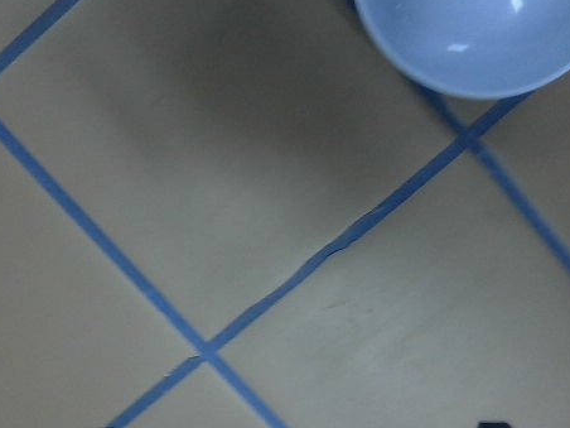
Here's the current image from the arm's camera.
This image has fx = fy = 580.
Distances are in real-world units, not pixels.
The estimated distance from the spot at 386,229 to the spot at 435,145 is 6.5 cm.
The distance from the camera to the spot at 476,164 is 41.0 cm.
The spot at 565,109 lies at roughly 40.9 cm from the camera.
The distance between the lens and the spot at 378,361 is 42.8 cm.
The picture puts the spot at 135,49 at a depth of 38.3 cm.
